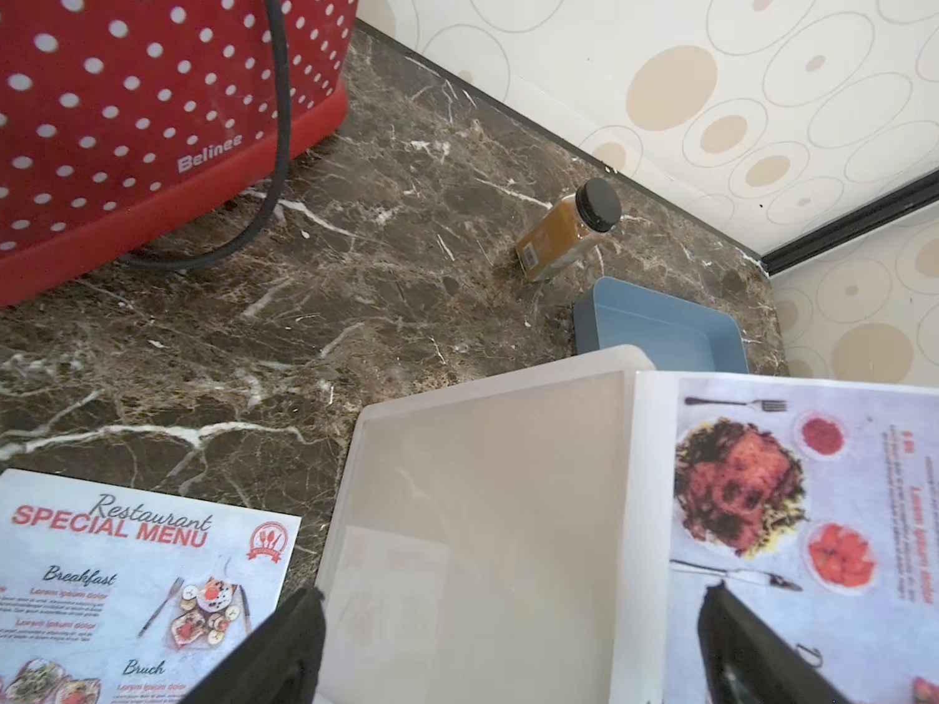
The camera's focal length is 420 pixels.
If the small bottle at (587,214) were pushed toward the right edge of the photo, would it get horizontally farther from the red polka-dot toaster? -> Yes.
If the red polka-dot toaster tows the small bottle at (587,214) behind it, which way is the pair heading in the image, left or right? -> Left.
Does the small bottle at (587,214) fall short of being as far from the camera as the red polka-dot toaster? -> No.
